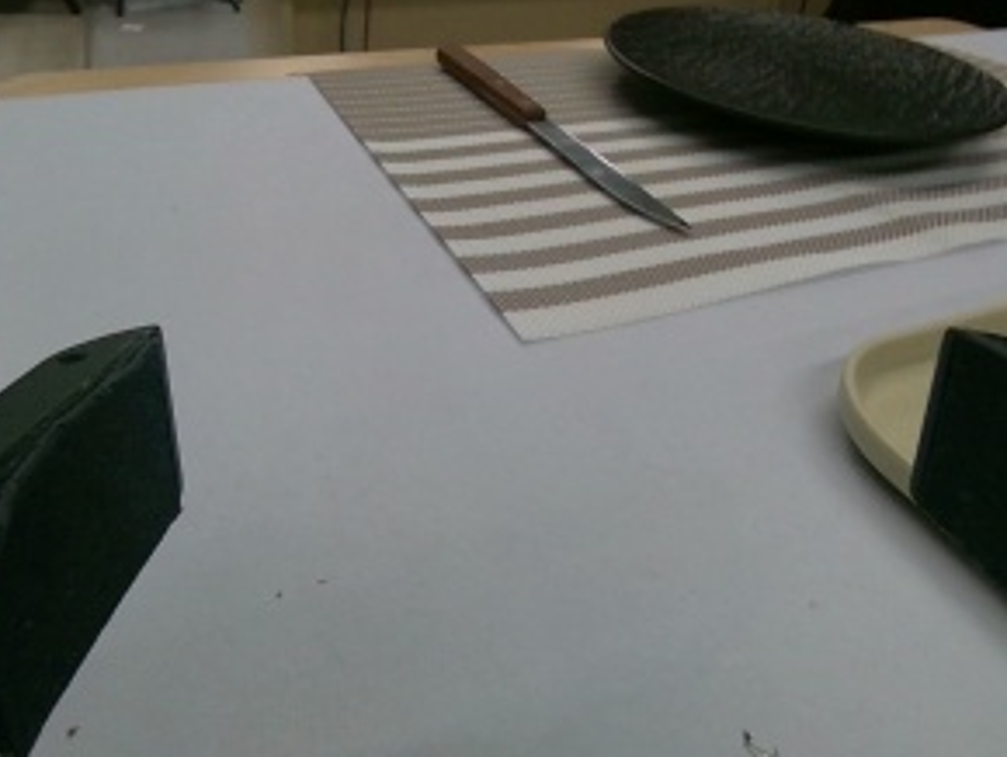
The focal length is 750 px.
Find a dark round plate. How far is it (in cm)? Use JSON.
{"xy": [810, 74], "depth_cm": 43.1}
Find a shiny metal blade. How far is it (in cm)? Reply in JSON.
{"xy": [574, 154], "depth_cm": 33.3}
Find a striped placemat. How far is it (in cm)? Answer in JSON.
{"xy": [803, 210], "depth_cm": 30.7}
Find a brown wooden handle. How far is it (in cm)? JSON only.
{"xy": [463, 64], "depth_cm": 40.3}
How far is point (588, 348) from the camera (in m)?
0.224
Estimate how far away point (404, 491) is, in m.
0.177
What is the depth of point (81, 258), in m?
0.247
